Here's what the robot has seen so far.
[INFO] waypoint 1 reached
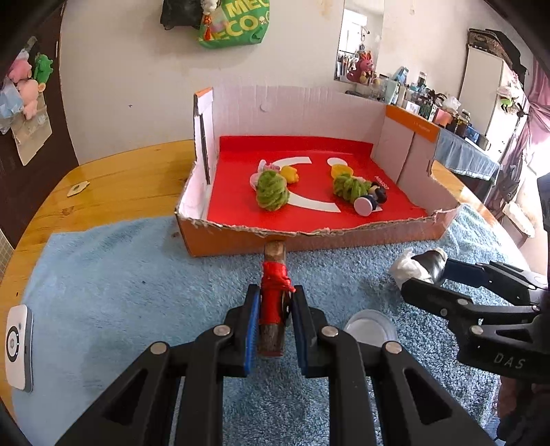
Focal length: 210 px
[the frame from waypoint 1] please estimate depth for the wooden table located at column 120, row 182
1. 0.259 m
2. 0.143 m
1
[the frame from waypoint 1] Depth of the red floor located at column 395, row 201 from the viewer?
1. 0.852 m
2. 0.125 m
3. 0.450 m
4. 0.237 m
4
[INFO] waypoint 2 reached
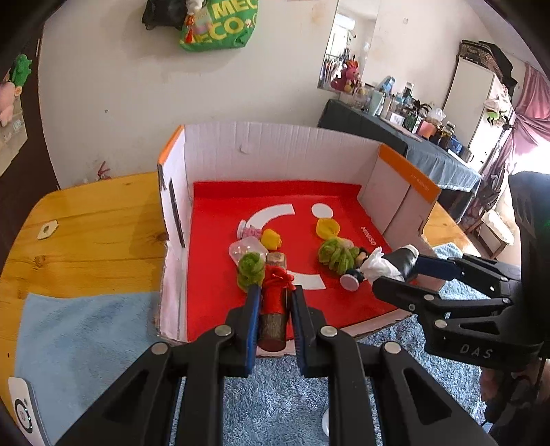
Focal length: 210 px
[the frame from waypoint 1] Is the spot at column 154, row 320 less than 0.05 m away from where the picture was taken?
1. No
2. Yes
1
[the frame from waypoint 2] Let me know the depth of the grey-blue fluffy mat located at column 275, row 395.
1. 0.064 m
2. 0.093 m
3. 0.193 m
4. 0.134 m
4
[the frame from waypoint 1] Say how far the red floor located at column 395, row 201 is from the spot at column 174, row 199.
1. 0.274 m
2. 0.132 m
1
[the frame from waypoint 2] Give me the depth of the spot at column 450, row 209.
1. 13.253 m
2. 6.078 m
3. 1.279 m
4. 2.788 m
3
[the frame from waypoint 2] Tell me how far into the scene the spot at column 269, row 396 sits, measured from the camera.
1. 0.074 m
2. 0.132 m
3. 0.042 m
2
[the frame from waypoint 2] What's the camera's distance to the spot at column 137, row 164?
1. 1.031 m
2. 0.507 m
1
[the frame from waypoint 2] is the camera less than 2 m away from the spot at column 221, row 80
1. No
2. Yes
2
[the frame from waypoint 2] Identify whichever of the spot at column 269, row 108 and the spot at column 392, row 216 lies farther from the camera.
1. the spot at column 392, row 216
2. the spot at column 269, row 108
2
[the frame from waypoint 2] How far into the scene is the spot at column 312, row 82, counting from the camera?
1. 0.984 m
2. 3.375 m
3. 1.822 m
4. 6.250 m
1
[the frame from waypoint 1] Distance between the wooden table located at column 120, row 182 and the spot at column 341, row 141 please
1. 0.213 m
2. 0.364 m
2
